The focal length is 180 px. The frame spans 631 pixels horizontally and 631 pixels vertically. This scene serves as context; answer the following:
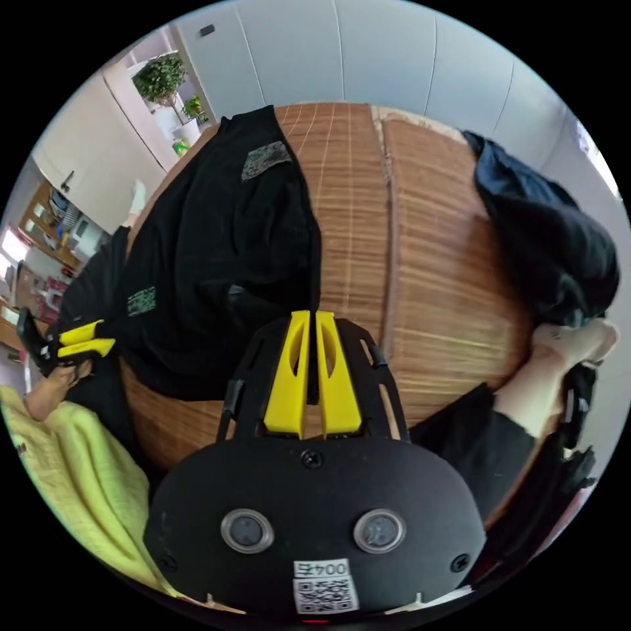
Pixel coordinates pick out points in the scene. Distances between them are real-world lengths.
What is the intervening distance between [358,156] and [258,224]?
0.32 m

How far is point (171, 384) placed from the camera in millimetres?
256

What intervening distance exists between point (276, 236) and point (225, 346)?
0.20 m

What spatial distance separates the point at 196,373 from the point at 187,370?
2.0 centimetres

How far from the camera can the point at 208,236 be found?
30.4cm

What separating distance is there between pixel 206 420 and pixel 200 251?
305mm

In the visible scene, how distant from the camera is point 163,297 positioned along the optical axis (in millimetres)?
287

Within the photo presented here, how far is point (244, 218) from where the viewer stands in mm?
306

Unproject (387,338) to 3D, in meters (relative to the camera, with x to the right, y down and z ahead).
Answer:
(0.101, 0.026, 0.254)

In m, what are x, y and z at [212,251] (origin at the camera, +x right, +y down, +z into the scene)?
(-0.193, -0.128, 0.296)

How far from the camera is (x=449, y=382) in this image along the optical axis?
0.23 meters

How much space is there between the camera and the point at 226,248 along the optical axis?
0.971 feet

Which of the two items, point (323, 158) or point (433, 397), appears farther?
point (323, 158)

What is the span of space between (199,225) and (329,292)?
1.013 ft

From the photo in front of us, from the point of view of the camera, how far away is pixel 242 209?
0.31m

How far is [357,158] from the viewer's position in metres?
0.34

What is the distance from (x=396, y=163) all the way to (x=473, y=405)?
537mm

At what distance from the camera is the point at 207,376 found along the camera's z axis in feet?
0.83

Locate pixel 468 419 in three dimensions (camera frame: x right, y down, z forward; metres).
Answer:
(0.223, 0.145, 0.194)
